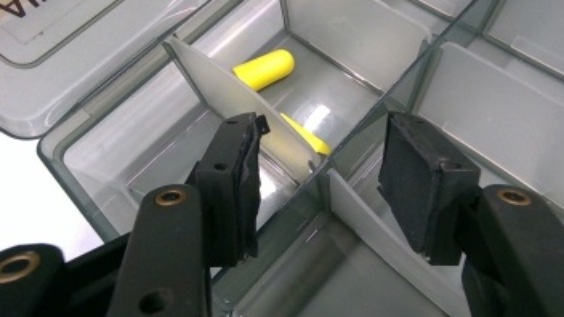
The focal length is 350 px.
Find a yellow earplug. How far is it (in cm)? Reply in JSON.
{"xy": [268, 68], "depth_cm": 13.6}
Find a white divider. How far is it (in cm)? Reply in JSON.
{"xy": [226, 95], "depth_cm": 11.3}
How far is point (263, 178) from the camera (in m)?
0.13
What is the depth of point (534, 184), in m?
0.11
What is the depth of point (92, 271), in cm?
5.7
